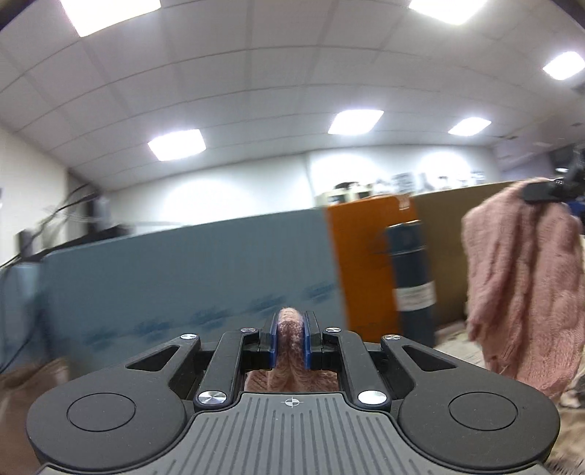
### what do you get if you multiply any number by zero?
you always get zero.

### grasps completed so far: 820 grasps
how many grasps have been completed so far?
820 grasps

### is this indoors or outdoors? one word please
indoors

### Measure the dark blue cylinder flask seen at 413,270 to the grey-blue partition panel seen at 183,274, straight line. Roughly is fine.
0.4 m

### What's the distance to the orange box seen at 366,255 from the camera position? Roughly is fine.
0.5 m

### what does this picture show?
it shows a black robot gripper by some pinkish-brown cloth in an indoor room, with a grey-blue panel, an orange panel or box and a dark blue cylinder behind it.

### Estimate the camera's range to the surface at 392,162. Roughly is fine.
4.2 m

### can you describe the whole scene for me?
a black two-fingered gripper is in the foreground, with a bit of pinkish-brown cloth between its fingers and more of the same kind of cloth hanging at the right. behind it are a wide grey-blue panel, an orange panel or box and a dark blue cylinder. the room has a white tiled ceiling with bright square lights, and the background is blurry.

